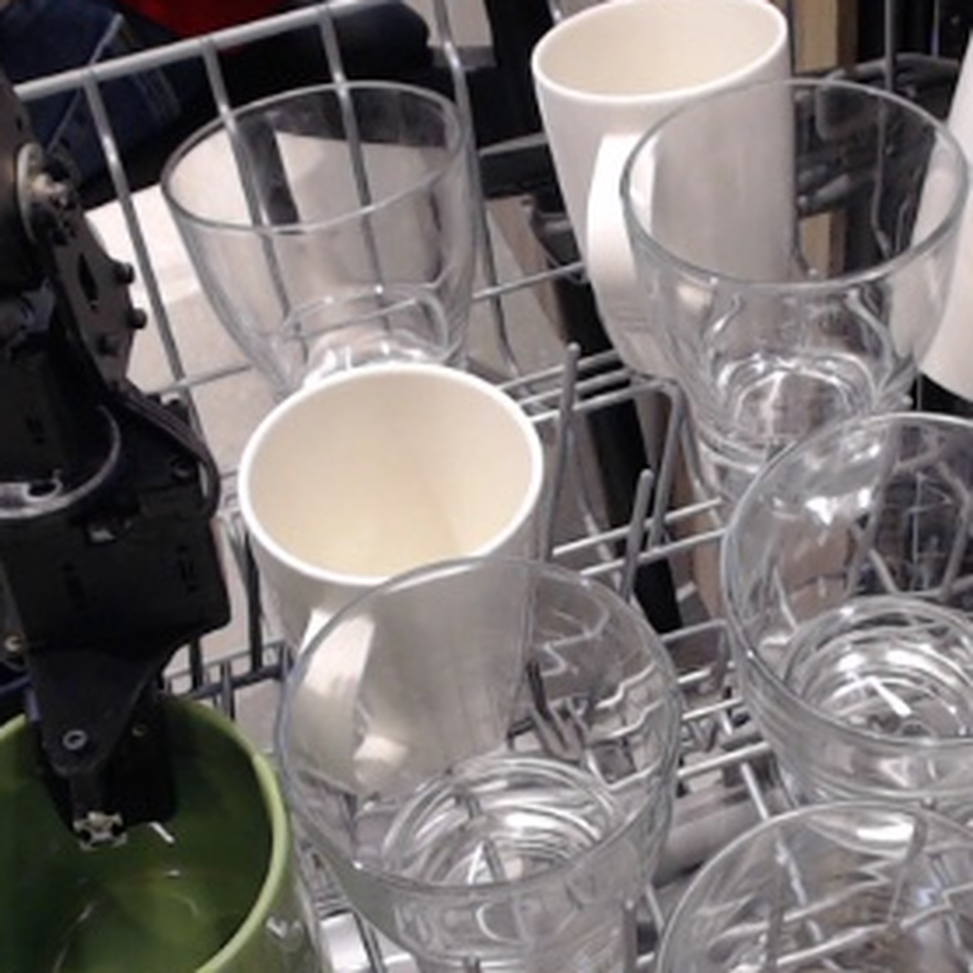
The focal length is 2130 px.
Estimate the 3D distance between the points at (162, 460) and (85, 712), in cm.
5.8
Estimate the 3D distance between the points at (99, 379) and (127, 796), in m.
0.121
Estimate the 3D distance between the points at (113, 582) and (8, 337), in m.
0.064
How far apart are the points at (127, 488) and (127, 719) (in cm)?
6.0
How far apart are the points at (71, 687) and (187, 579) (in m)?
0.035
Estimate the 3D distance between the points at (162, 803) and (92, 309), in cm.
13.0
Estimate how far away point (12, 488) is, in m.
0.449
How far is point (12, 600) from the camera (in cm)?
46.7
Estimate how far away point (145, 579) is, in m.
0.471
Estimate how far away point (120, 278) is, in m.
0.458
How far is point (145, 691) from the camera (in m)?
0.491
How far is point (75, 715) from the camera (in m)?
0.464
